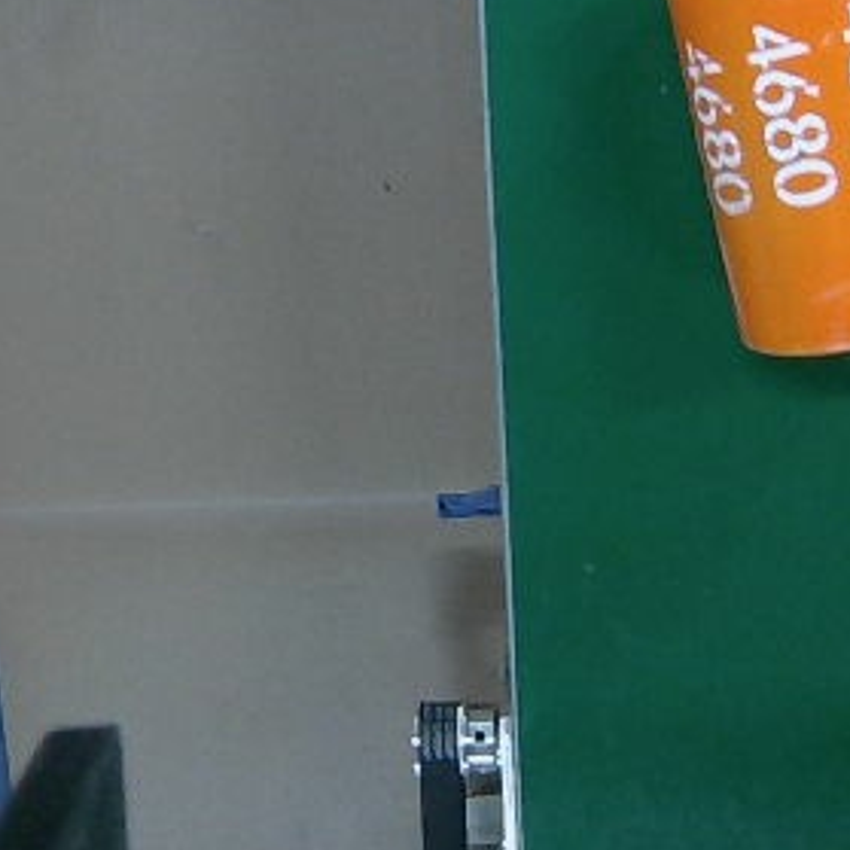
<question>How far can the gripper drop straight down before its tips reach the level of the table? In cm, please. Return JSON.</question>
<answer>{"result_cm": 22.9}</answer>
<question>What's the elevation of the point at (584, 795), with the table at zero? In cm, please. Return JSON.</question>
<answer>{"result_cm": 7.3}</answer>
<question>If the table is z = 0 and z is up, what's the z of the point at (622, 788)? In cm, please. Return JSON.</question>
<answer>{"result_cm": 7.2}</answer>
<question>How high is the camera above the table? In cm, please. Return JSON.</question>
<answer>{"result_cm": 37.6}</answer>
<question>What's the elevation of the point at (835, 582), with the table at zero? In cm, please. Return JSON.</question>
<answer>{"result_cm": 7.1}</answer>
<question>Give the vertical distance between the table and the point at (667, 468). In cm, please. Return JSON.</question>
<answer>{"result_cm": 7.2}</answer>
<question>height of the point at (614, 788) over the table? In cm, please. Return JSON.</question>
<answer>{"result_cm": 7.2}</answer>
